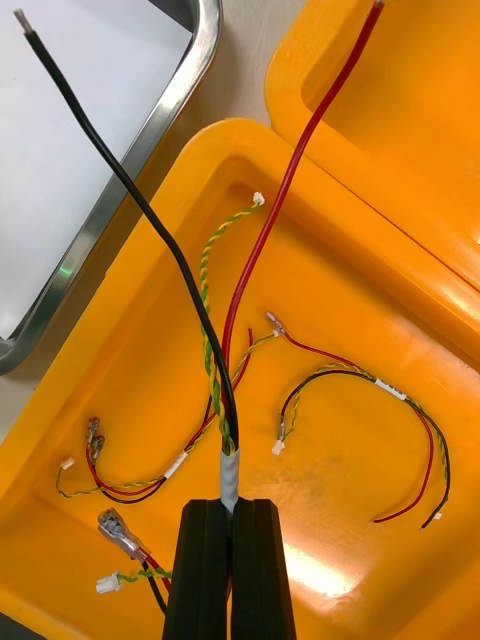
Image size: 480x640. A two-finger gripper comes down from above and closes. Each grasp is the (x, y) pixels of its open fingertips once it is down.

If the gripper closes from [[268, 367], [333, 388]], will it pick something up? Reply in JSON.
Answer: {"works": false, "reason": "slips"}

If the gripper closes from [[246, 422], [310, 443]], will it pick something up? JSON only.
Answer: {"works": true}

